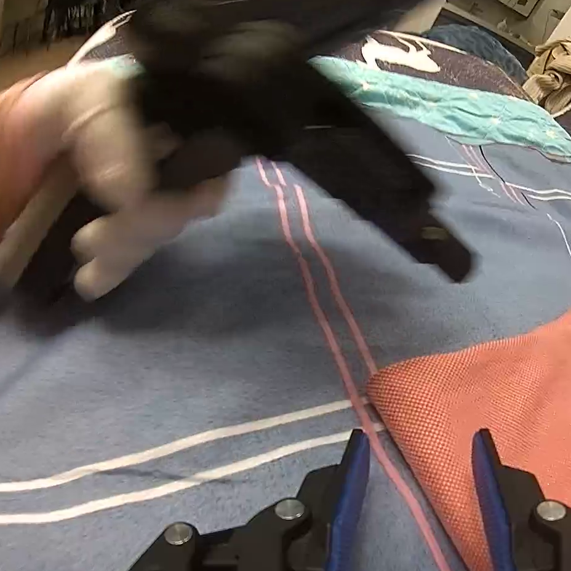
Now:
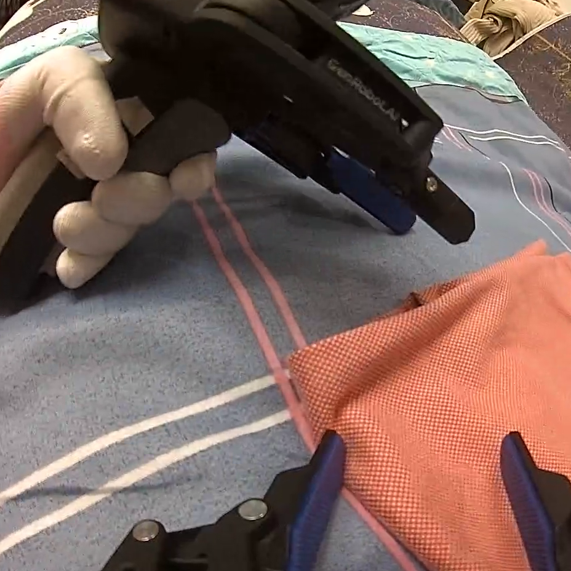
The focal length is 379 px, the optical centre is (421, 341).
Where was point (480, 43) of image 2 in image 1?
[541, 100]
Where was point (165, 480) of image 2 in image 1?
[248, 473]
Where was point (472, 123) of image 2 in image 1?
[533, 183]
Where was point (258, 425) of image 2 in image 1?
[333, 439]
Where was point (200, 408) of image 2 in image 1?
[285, 419]
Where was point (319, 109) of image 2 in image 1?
moved
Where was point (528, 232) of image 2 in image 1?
out of view
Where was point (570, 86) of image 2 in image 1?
out of view
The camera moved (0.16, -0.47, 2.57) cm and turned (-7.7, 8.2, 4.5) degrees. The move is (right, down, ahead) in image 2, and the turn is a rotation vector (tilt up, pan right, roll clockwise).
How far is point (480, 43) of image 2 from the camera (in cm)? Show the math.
Match in image 1: (541, 100)
Lens distortion: too large to triangulate
Estimated depth: about 95.7 cm
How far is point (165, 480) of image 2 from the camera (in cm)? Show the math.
Match in image 1: (248, 473)
Lens distortion: too large to triangulate
Estimated depth: about 8.6 cm
